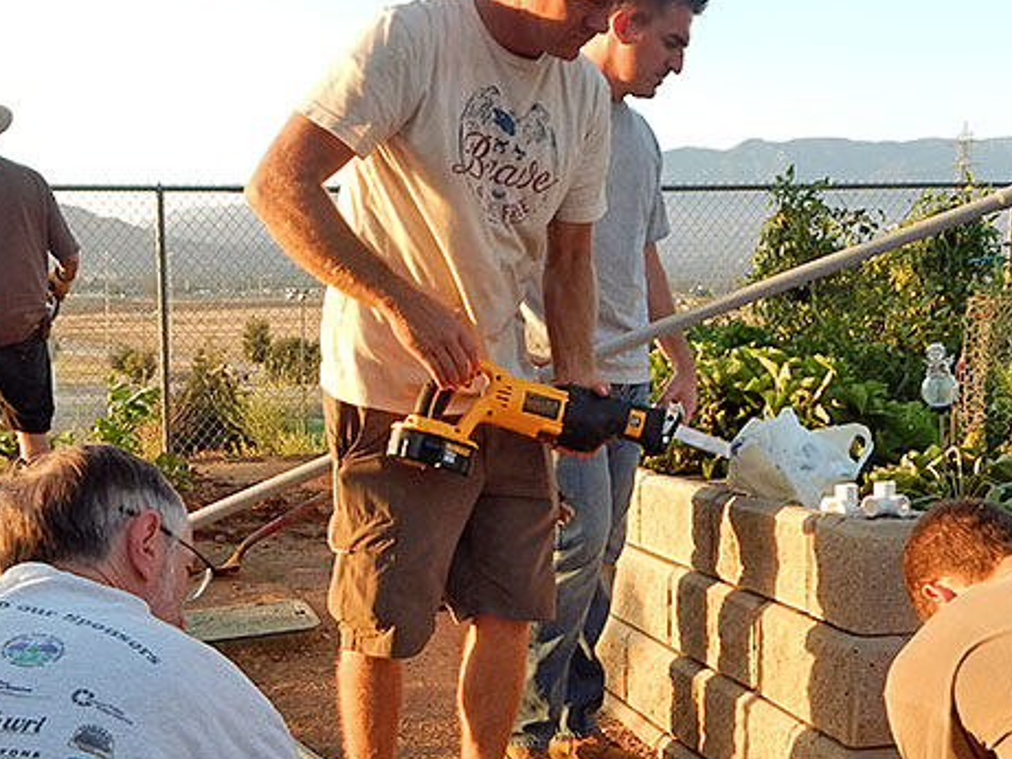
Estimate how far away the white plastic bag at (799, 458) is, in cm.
391.4
